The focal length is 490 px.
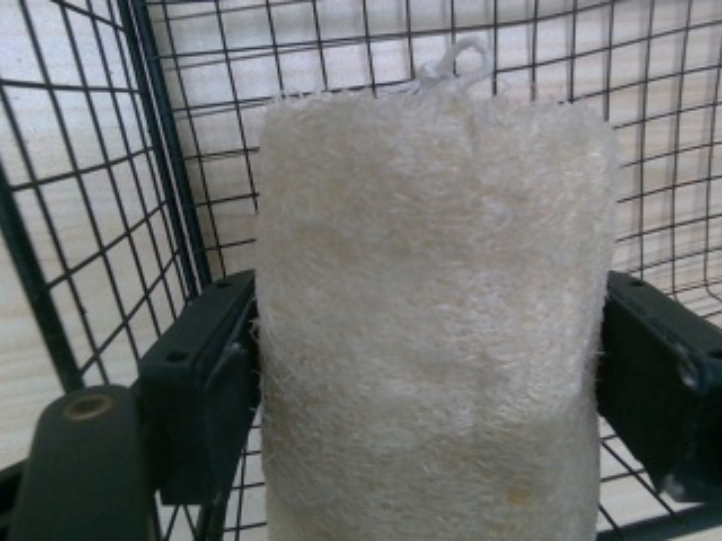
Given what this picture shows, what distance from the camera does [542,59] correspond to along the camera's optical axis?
14.8 cm

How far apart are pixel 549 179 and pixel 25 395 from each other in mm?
165

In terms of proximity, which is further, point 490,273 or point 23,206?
point 23,206

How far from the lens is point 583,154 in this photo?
0.068 m

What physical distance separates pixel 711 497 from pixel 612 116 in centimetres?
12.6

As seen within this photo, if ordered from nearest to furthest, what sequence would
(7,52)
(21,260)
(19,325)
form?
(21,260) → (7,52) → (19,325)

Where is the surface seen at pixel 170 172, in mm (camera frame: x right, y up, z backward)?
(-53, 28, -139)

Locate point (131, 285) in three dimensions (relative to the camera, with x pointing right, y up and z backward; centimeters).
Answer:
(-6.9, -0.4, -14.9)

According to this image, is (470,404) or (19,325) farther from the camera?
(19,325)

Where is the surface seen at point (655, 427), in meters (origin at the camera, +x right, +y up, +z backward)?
(0.045, -0.024, -0.072)

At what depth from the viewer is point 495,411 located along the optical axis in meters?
0.072

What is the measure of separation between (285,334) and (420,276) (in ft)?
0.077

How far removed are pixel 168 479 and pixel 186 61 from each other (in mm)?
108

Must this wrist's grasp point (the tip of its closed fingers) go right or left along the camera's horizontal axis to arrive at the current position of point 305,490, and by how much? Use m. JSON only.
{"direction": "left", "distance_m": 0.022}

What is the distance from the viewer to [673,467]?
69mm

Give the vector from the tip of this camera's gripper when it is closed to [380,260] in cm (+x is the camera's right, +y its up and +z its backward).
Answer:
(-1.1, 0.9, 4.4)

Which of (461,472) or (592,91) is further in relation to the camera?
(592,91)

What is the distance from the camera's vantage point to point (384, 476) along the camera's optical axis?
0.245ft

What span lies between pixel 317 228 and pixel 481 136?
0.026m

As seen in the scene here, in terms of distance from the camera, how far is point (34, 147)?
133 mm

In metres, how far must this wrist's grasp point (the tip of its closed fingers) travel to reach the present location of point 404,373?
0.043

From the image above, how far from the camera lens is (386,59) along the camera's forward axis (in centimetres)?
14.1

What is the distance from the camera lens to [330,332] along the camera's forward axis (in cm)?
7.3

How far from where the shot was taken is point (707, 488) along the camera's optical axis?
6.8cm

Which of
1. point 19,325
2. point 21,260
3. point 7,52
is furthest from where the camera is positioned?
point 19,325

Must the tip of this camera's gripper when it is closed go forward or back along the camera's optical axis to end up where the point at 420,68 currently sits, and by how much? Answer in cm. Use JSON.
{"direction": "forward", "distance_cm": 2.9}

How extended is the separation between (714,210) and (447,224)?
15.9 centimetres
